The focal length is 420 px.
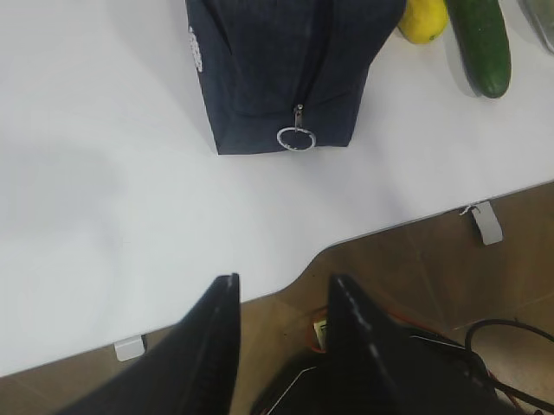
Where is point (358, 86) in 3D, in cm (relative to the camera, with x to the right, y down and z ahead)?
(6.3, -8.3, 32.9)

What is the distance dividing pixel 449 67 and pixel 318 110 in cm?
20.8

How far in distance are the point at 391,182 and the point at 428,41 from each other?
160 millimetres

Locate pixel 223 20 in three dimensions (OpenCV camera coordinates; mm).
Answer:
(-30, -99, 243)

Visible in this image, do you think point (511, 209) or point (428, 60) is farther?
point (511, 209)

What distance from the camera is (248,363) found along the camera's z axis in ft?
3.549

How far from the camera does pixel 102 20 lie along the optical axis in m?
0.422

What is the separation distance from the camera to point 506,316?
119.0 cm

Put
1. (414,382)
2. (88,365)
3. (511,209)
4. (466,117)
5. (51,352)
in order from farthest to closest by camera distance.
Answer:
(511,209) → (88,365) → (466,117) → (51,352) → (414,382)

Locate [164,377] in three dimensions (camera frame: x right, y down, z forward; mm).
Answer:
(-18, 30, 70)

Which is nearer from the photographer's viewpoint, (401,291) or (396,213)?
(396,213)

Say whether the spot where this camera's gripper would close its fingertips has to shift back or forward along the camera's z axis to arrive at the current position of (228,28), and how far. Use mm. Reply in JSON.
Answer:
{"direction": "forward", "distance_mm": 122}

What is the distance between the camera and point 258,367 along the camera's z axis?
1.081 metres

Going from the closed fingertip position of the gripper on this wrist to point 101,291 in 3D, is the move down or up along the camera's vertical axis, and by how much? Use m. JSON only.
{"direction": "down", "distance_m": 0.044}

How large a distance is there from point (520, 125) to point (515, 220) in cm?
96.2

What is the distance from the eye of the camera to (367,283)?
3.832 ft

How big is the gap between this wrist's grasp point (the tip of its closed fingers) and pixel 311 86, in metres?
0.199

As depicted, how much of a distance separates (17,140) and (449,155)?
0.399 m

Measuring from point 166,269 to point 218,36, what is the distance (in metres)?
0.192

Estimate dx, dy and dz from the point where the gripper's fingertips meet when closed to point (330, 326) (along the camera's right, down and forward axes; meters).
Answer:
(0.011, -0.001, -0.008)

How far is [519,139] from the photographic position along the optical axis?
1.422 feet

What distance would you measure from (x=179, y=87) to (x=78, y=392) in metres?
0.918

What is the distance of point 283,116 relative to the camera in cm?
31.3

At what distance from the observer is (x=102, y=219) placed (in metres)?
0.365

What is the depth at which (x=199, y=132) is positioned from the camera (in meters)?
0.398

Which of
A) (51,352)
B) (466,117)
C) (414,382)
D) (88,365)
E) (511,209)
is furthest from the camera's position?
(511,209)
